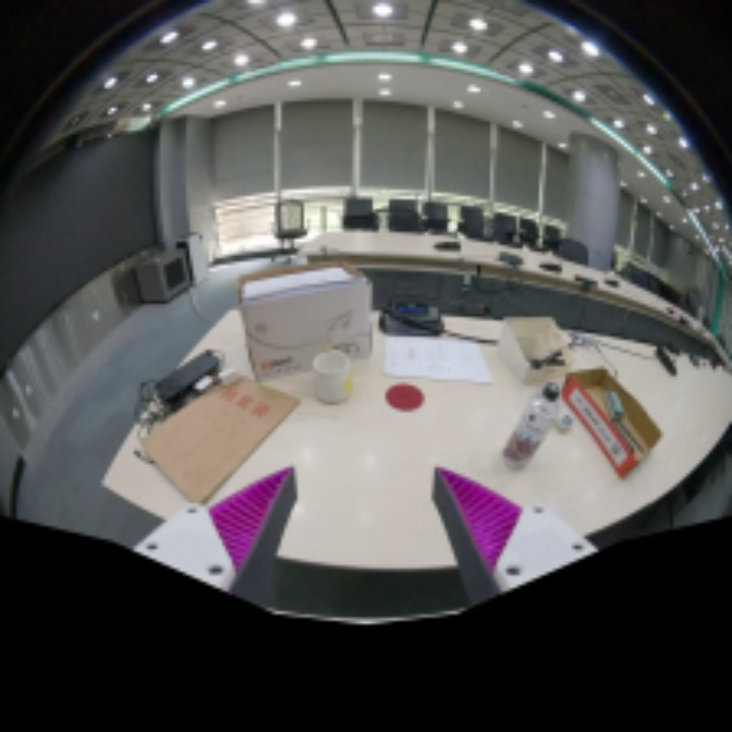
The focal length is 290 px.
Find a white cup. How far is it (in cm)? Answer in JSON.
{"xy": [331, 377], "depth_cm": 60.3}
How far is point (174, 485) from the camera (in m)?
0.42
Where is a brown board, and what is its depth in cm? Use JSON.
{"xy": [217, 432], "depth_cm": 54.8}
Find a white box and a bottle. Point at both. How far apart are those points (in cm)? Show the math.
White box: pixel (305, 321), depth ~ 65.7 cm
Bottle: pixel (531, 429), depth ~ 43.4 cm
Difference across the image ~ 48.4 cm
Depth difference = 65.7 - 43.4 = 22.3 cm
Distance = sqrt(difference across the image**2 + depth difference**2) = sqrt(48.4**2 + 22.3**2) = 53.3 cm
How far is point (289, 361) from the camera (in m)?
0.70
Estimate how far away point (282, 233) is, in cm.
398.5
